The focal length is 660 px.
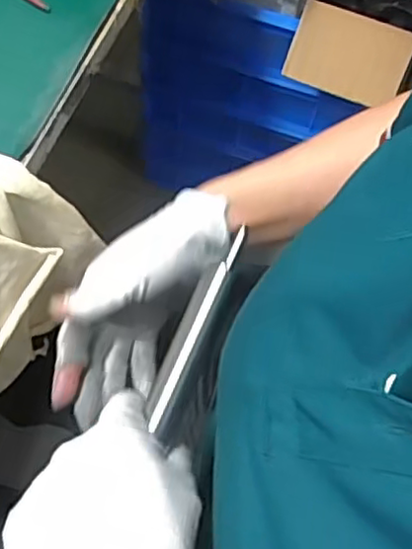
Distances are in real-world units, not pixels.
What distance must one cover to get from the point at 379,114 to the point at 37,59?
0.746 feet

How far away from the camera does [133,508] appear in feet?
0.975

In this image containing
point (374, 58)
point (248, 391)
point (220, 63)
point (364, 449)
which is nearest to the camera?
point (364, 449)

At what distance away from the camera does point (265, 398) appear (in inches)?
10.58

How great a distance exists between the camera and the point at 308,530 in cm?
24.2

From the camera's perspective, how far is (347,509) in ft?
0.769

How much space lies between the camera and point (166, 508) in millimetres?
301

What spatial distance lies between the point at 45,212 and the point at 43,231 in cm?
1.3

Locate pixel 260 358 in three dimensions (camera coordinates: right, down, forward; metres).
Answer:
(0.021, 0.032, 0.278)

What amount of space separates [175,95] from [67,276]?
0.534 meters

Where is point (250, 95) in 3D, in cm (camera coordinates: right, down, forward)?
(5.8, -23.9, 84.8)

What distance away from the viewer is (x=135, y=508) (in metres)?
0.297

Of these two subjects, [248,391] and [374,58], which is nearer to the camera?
[248,391]

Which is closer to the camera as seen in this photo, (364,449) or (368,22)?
(364,449)

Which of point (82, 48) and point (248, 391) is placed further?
point (82, 48)

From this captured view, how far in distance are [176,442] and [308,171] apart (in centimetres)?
19.3

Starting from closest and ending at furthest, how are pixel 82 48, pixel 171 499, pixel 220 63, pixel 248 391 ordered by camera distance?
pixel 248 391 < pixel 171 499 < pixel 82 48 < pixel 220 63

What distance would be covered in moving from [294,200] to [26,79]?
0.191m

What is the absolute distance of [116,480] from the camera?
302mm

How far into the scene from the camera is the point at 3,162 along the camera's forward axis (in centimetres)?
37.3

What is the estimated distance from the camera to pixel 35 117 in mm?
391

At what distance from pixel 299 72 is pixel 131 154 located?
2.067 feet

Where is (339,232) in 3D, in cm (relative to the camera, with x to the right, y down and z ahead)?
(5.4, -1.9, 27.6)
